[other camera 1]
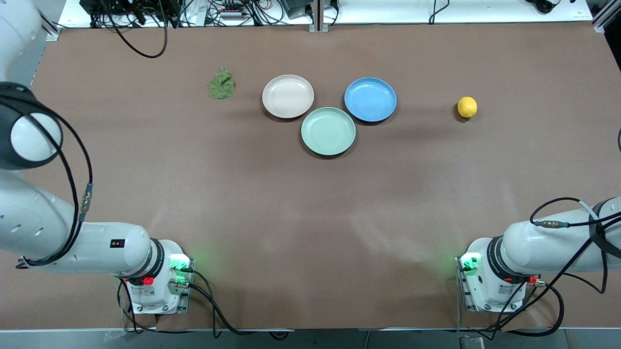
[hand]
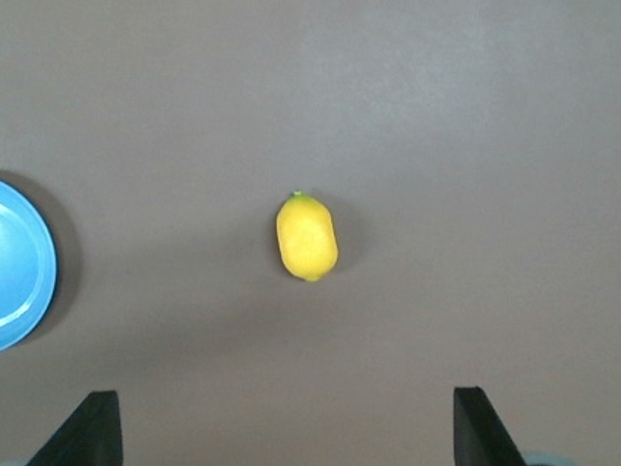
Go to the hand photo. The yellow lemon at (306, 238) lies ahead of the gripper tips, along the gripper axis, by three hundred ninety-one millimetres.
